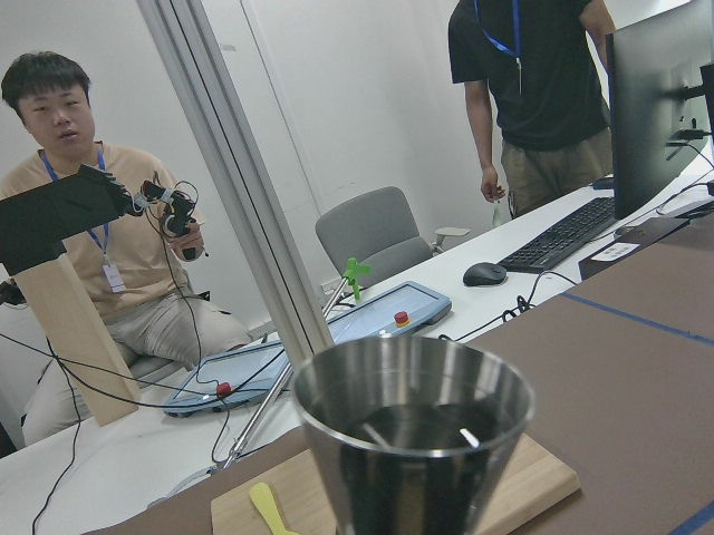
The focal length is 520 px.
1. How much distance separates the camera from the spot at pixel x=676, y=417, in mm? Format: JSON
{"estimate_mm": 504}
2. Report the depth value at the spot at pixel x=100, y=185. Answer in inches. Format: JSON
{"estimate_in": 44.1}
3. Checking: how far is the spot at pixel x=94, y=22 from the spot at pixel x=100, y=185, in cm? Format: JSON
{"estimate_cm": 149.2}
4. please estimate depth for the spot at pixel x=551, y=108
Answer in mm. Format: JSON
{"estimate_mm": 1722}
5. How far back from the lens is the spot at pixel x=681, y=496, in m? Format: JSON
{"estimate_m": 0.424}
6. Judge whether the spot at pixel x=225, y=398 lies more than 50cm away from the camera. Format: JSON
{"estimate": true}
